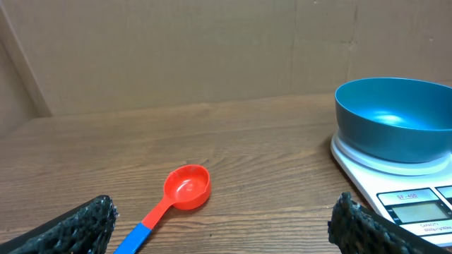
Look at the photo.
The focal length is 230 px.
**Question:** Homework: in the wrist camera image, how far above or below the gripper axis is the display near <412, 212>? (in inches)
**Answer:** 4.8 inches down relative to the gripper axis.

**Question:** The blue handle or the white scale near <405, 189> — which is the hand nearer to?
**Answer:** The answer is the blue handle.

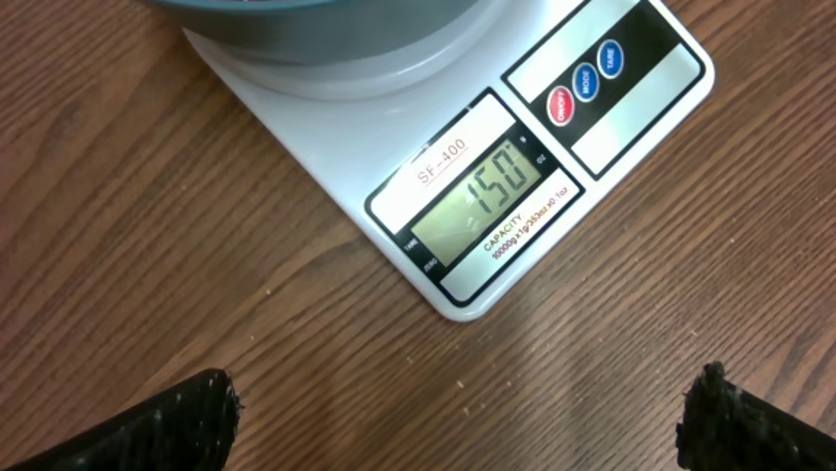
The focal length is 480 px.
**Question:** Homework: in the wrist camera image, how far above or below the gripper axis is the scale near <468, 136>? (in inches)
**Answer:** 1.0 inches up relative to the gripper axis.

